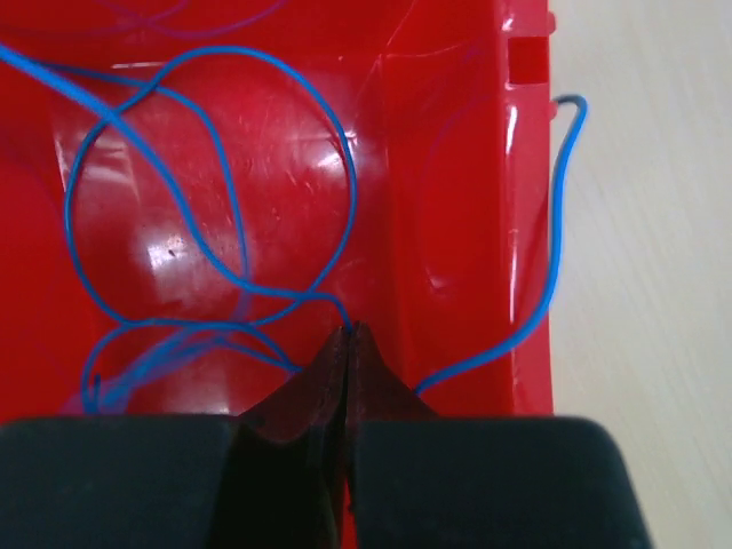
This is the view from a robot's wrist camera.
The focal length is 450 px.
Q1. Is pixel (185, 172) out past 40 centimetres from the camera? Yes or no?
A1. no

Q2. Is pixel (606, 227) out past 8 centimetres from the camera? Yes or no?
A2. yes

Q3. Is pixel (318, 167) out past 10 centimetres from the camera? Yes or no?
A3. yes

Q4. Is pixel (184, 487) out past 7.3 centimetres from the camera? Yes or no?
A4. no

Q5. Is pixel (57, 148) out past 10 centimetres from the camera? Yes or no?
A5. yes

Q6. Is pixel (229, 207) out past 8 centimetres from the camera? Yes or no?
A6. yes

